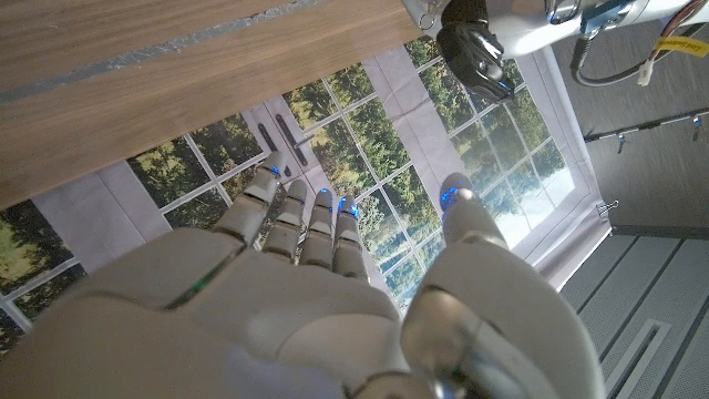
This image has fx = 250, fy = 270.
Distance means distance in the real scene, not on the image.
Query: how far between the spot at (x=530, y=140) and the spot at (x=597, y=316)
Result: It comes to 1.239 metres.
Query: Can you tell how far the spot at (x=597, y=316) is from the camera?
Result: Estimated at 1.405 metres.
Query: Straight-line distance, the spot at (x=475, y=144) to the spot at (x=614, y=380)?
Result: It comes to 1.308 metres.
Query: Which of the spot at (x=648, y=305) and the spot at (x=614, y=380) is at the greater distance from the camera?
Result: Looks like the spot at (x=648, y=305).
